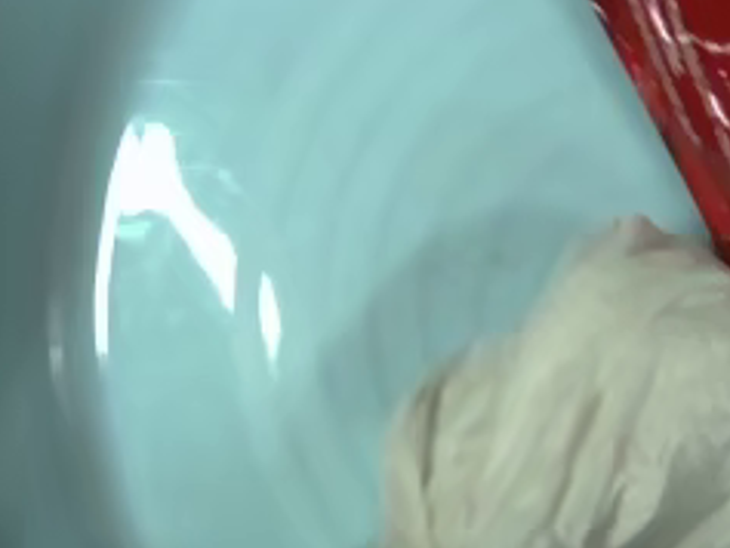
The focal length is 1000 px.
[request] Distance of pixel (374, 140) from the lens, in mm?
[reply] 129 millimeters
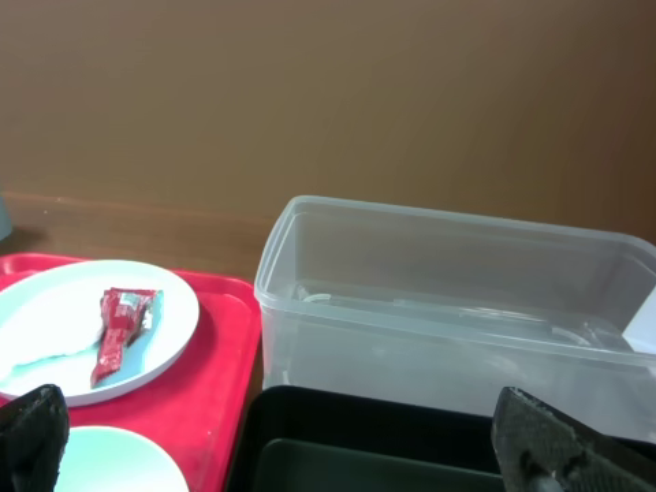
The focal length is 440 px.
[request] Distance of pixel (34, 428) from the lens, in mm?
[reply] 77 millimeters
